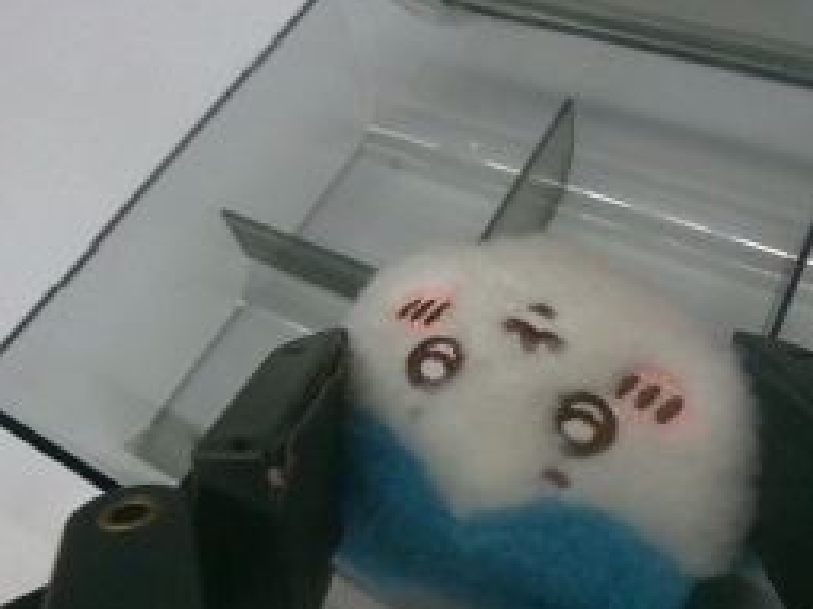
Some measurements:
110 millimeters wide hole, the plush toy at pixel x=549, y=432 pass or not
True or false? true
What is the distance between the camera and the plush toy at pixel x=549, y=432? 72 millimeters
